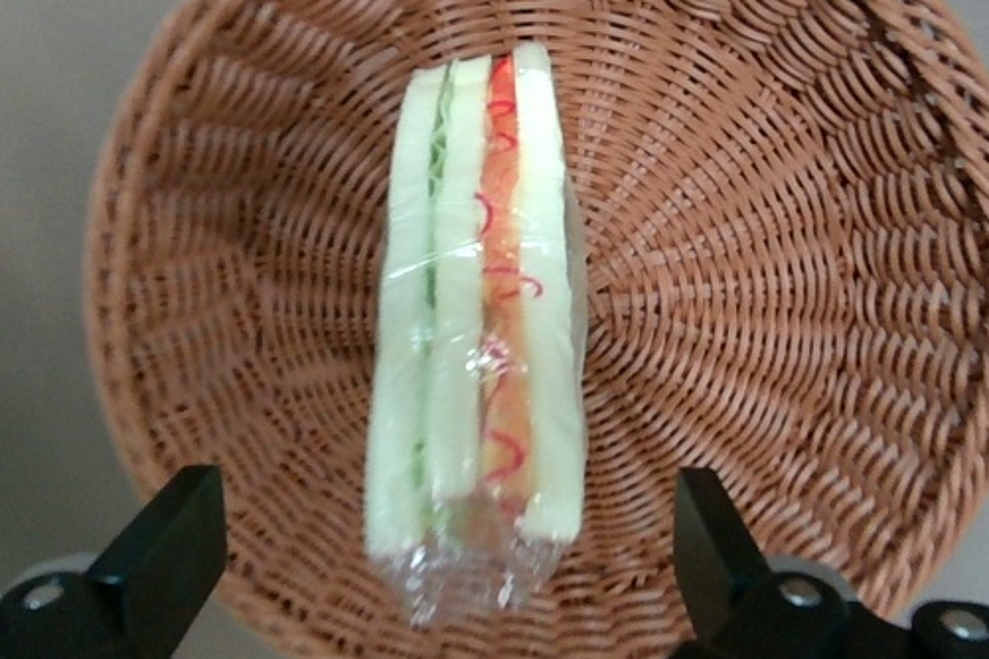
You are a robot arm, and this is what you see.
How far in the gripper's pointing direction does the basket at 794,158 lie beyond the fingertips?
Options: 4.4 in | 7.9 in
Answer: 4.4 in
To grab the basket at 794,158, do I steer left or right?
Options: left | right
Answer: right
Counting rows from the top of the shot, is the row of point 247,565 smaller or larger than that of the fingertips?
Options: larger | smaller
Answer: larger
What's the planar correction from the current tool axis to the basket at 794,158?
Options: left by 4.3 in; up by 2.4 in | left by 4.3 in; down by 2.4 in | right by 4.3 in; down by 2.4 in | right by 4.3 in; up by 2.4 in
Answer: right by 4.3 in; up by 2.4 in
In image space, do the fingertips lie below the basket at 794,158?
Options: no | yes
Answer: yes
